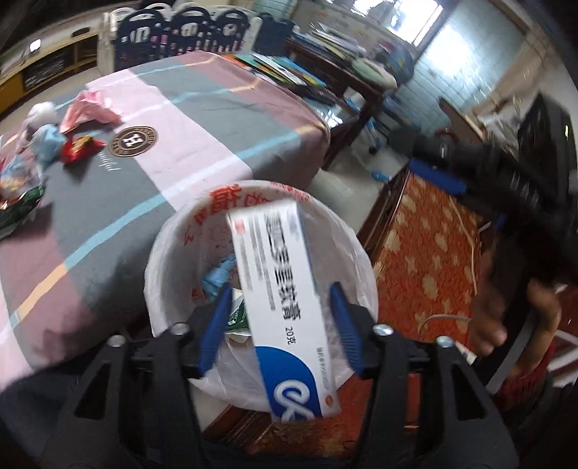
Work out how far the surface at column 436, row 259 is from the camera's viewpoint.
548mm
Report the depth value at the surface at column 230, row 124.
362mm
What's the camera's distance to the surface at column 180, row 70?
432mm
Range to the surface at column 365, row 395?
304mm
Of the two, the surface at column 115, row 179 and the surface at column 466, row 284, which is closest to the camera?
The surface at column 115, row 179
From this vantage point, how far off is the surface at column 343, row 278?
314mm
